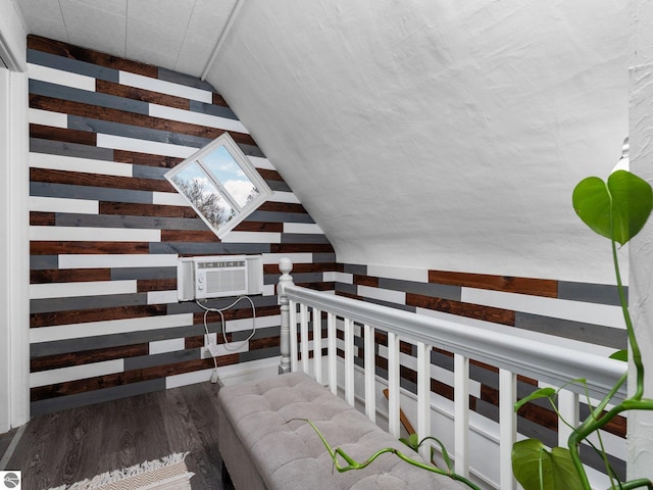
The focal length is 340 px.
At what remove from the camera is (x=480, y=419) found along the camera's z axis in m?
2.23

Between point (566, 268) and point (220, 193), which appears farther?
point (220, 193)

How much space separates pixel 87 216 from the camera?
2449mm

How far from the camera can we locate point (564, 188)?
4.98 ft

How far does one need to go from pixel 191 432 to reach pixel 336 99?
225 cm

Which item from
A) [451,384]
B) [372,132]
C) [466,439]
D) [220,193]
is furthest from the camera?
[220,193]

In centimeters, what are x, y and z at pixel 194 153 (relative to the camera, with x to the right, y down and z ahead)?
(-111, -77, 286)

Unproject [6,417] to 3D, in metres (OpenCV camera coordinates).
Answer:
(-1.96, 1.05, 2.08)

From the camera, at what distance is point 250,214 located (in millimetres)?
3109

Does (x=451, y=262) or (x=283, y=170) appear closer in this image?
(x=451, y=262)

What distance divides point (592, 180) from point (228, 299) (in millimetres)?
2839

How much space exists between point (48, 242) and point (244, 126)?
174 cm

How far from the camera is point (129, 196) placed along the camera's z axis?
8.50ft

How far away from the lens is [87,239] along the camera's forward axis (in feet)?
8.04

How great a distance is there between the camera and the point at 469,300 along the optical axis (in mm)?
2260

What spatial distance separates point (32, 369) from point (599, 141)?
3407 mm

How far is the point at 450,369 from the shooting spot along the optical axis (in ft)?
8.04

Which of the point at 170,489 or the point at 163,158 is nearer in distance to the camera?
the point at 170,489

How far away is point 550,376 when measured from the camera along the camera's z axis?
2.79ft

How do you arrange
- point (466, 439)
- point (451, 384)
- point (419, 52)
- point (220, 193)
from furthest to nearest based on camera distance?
point (220, 193) > point (451, 384) > point (419, 52) > point (466, 439)

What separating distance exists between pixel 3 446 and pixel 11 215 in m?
1.33

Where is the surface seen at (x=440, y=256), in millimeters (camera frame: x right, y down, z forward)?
(810, 84, 2426)

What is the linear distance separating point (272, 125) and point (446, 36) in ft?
5.29
